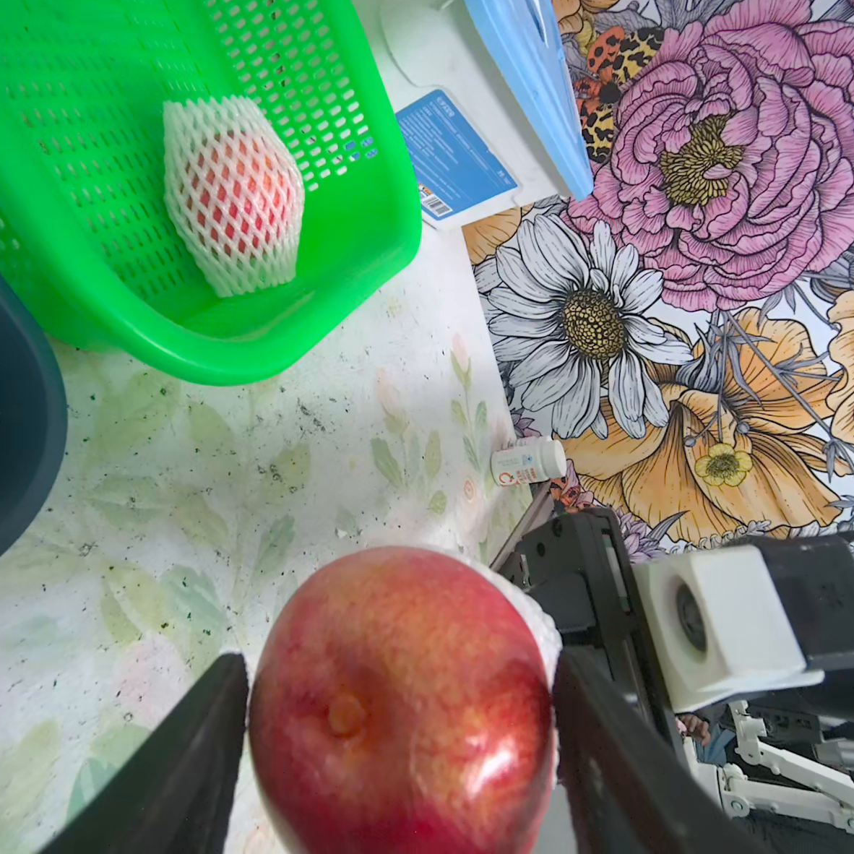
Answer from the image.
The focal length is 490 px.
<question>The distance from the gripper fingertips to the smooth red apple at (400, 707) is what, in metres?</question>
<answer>0.020 metres</answer>
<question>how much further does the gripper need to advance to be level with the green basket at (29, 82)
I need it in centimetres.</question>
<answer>20.6 centimetres</answer>
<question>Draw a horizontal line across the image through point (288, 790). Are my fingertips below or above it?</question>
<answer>above</answer>
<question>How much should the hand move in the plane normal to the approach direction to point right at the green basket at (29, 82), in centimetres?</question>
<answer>left by 17.8 centimetres, up by 11.3 centimetres</answer>
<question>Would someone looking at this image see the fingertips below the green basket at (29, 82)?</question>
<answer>yes</answer>
